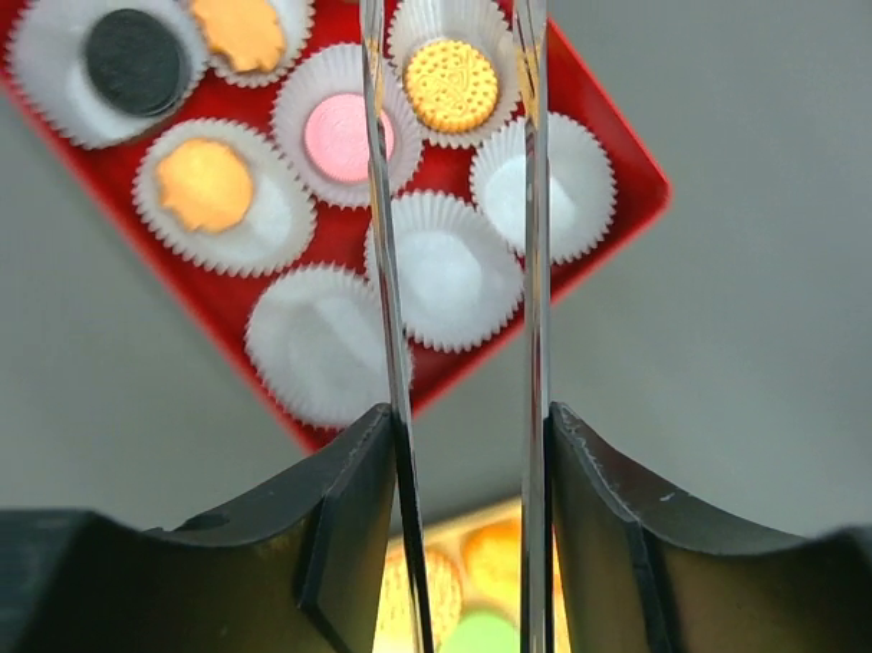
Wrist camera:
If this shot were printed on clear film and looked at from the front, would the black cookie located at (x=135, y=58) appear on the left or right of the round orange cookie located at (x=451, y=79)?
[A] right
[B] left
B

If we want the pink cookie located at (x=336, y=122) and the black cookie located at (x=135, y=58) less likely to touch, which way should the black cookie located at (x=135, y=58) be nudged sideways in the picture, left or right?
[A] right
[B] left
B

Which side edge, right or left, would the red box located at (x=219, y=302) leave the frame through if it took the longest horizontal path out?
[A] left
[B] right
B

Gust hitting the red box located at (x=219, y=302) on its outward-facing side: would it move right or left in the photo?
[A] left
[B] right
B

